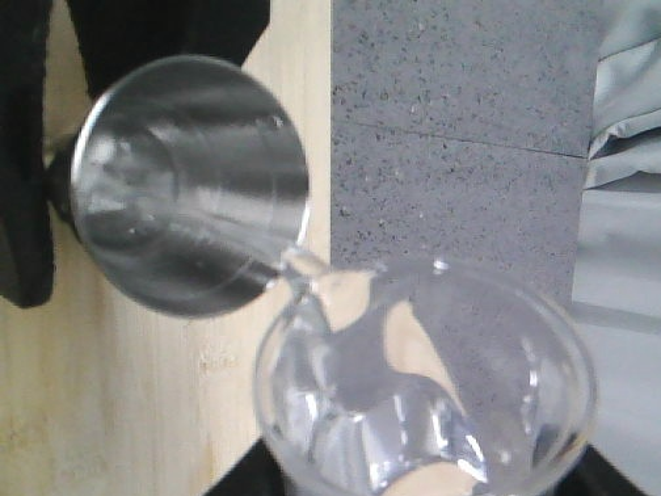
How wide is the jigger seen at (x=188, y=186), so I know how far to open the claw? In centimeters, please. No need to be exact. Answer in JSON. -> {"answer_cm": 4}
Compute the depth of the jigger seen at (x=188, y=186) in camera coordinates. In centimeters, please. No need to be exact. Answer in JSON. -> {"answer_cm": 12}
